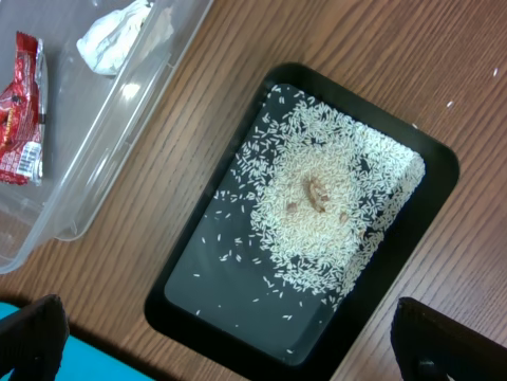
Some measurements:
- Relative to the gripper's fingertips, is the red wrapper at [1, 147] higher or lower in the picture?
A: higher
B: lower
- A
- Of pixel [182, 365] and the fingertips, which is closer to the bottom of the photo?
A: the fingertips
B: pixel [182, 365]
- B
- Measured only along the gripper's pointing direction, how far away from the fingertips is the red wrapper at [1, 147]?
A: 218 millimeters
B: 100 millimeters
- A
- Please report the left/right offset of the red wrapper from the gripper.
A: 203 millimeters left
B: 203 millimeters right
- A
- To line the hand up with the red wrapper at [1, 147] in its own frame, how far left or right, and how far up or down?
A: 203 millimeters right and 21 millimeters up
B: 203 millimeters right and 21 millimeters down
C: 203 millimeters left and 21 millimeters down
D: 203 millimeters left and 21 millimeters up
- C
